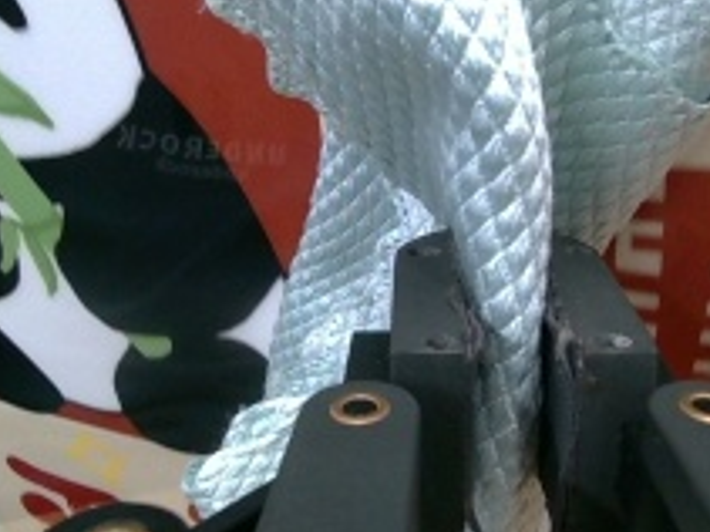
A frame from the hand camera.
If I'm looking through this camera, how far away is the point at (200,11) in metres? 0.114
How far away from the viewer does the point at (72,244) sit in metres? 0.156
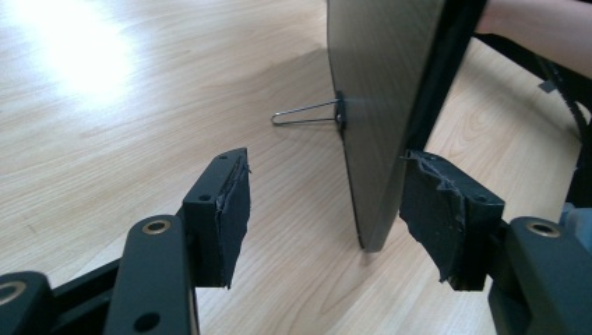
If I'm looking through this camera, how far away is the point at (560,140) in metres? 0.428
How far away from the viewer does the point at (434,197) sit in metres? 0.087
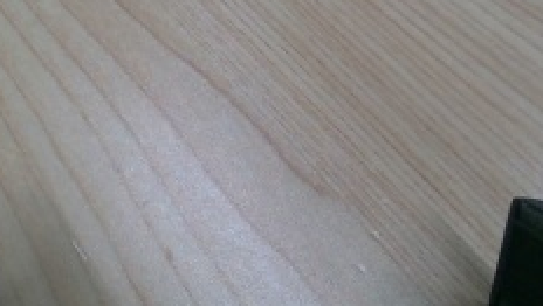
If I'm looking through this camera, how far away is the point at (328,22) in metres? 0.130
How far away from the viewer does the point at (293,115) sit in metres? 0.115
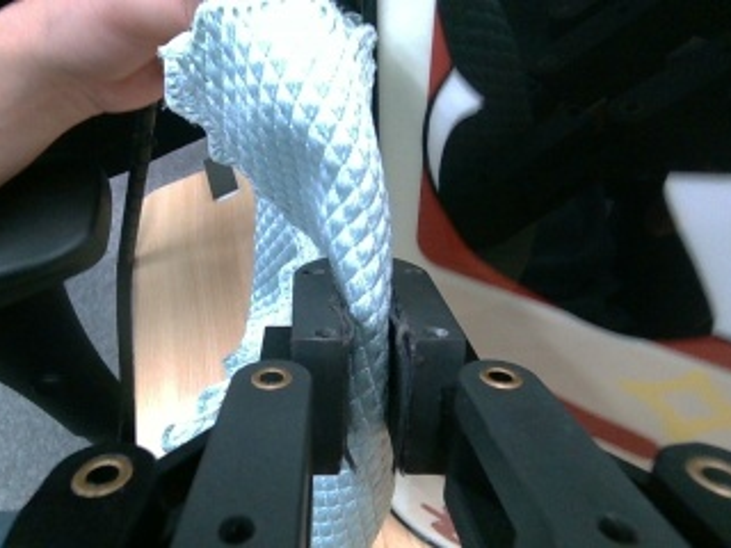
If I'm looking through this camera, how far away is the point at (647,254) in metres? 0.089
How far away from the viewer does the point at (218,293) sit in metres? 0.313
